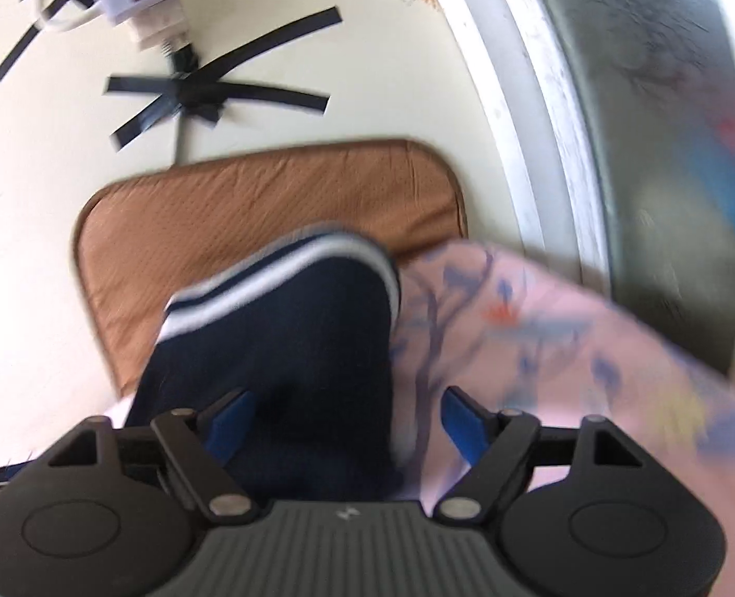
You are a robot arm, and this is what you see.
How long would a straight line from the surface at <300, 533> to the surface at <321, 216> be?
approximately 13.0 inches
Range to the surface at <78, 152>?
approximately 11.4 inches
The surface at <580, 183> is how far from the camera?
approximately 13.2 inches
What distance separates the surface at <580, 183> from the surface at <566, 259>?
approximately 3.7 inches
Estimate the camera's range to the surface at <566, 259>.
approximately 15.6 inches
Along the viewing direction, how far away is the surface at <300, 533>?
approximately 2.0 inches
